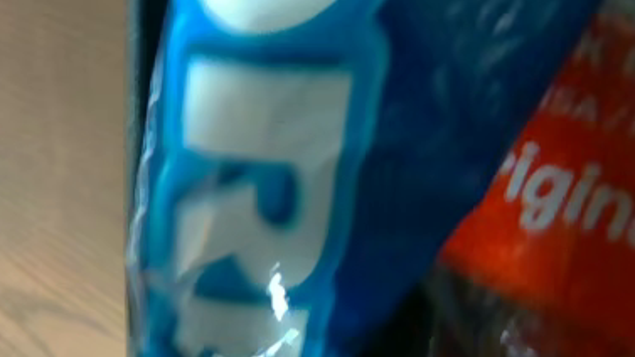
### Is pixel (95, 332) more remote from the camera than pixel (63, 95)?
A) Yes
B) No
A

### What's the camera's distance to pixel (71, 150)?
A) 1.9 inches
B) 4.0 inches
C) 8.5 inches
C

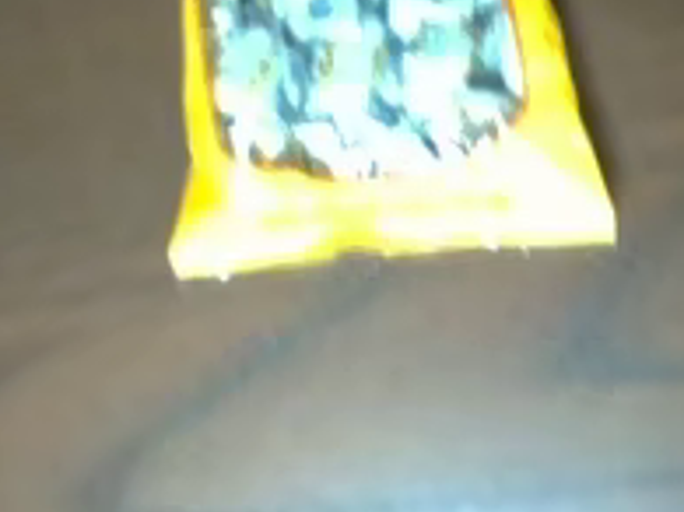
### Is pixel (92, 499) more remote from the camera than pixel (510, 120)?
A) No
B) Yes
B

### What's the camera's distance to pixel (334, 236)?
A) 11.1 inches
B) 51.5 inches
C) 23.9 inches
A

